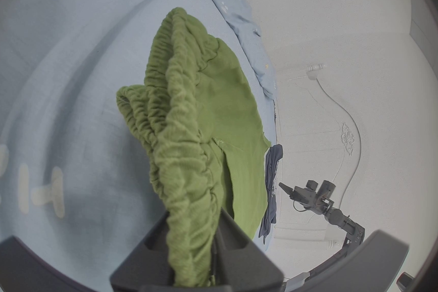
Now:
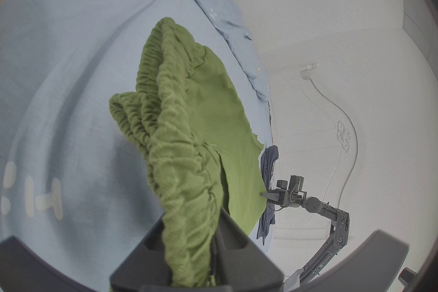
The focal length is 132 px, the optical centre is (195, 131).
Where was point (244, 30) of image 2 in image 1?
[254, 26]
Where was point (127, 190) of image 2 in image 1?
[140, 183]
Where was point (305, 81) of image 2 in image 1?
[311, 81]
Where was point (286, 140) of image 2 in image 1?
[289, 139]
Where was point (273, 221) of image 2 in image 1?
[274, 221]
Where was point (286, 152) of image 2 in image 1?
[290, 151]
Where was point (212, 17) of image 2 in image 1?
[224, 10]
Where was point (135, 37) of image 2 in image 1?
[152, 20]
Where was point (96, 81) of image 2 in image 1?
[110, 59]
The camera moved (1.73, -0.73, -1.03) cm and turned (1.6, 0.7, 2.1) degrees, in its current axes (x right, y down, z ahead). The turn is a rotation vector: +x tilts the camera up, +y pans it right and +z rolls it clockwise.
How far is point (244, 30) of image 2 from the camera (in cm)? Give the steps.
Same point in image 1: (254, 26)
Lens distortion: too large to triangulate
Depth by eye ≈ 48.4 cm
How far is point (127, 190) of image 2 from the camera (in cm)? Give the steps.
Same point in image 1: (140, 183)
Lens distortion: too large to triangulate
Depth by eye ≈ 10.2 cm
